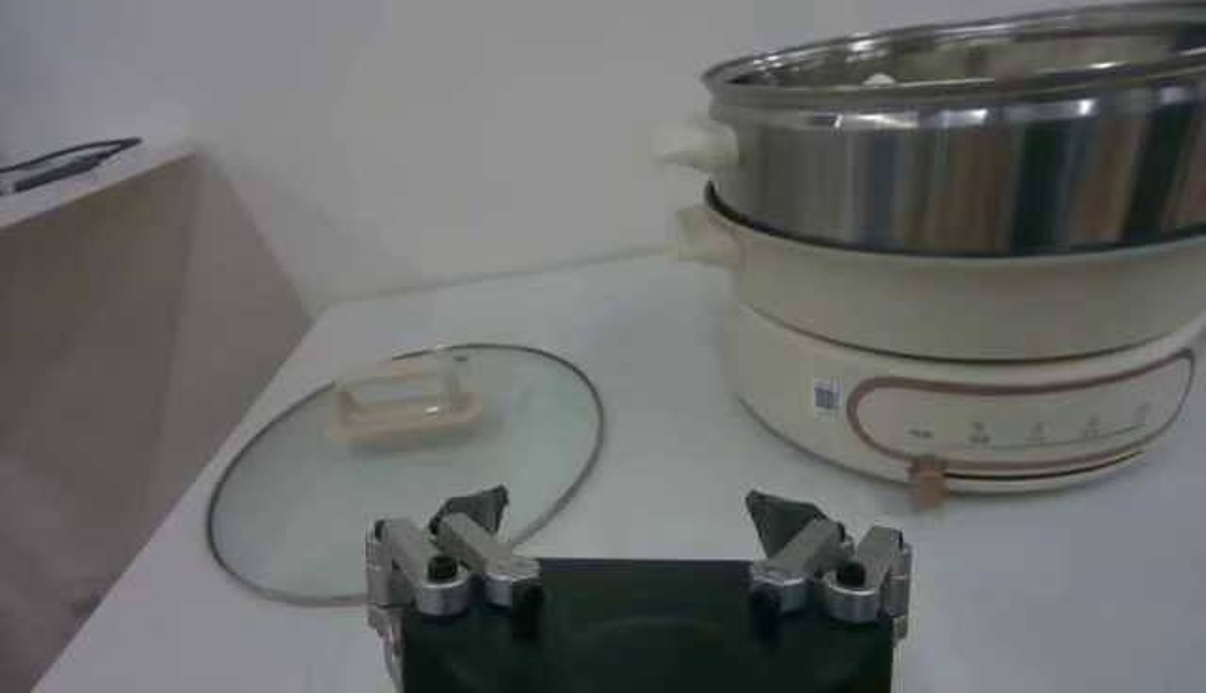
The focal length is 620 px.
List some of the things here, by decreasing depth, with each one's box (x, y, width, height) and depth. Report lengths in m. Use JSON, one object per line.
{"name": "glass pot lid", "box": [205, 345, 400, 259], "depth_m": 0.408}
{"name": "glass pot lid", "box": [703, 2, 503, 111], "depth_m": 0.406}
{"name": "white electric cooker", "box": [654, 4, 552, 489], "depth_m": 0.265}
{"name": "stainless steel steamer pot", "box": [658, 4, 548, 252], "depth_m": 0.231}

